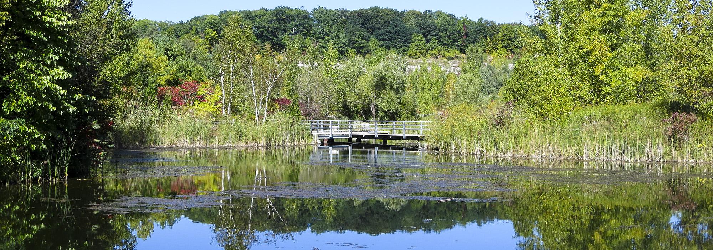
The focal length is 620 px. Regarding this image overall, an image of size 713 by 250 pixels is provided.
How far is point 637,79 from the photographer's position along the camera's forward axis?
29016 millimetres

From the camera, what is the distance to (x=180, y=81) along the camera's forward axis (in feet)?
161

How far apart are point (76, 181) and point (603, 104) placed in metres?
22.5

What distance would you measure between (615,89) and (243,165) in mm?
18092

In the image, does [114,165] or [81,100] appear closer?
[81,100]

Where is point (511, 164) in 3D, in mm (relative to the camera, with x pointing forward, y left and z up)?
(19375, -4831, -1243)

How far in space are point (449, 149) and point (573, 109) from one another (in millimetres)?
5729

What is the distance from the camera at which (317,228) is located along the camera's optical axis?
904 cm

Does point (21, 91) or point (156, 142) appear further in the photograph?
point (156, 142)

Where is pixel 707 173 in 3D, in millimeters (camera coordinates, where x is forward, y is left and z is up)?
(16406, -9281, -1288)

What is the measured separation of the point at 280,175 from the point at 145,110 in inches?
543

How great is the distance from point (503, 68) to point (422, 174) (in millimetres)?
58536

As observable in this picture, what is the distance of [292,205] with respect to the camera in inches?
429

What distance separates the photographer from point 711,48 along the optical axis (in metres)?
20.4

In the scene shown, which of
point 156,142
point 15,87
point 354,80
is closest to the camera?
point 15,87

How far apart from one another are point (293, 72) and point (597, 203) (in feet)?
148

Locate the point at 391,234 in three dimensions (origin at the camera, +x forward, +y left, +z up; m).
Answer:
(8.75, -0.50, -1.55)

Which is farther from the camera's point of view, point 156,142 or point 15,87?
point 156,142

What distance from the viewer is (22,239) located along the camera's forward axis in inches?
311

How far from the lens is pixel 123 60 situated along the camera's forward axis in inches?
1052

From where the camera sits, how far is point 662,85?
74.0 feet

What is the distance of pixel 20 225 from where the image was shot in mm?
8781

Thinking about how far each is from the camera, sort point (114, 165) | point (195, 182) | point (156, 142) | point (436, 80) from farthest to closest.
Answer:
point (436, 80), point (156, 142), point (114, 165), point (195, 182)
